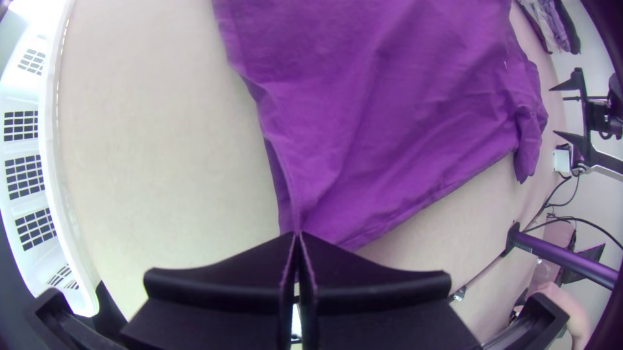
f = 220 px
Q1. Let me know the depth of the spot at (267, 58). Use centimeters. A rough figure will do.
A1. 16 cm.

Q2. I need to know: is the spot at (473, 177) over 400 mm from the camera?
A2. Nope.

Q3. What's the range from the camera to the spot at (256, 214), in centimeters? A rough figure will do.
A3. 19 cm.

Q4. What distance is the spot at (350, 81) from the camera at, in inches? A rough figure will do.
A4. 7 in.

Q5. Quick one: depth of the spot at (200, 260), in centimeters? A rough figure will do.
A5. 19 cm.

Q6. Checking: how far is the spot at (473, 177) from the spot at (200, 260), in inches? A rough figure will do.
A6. 13 in.

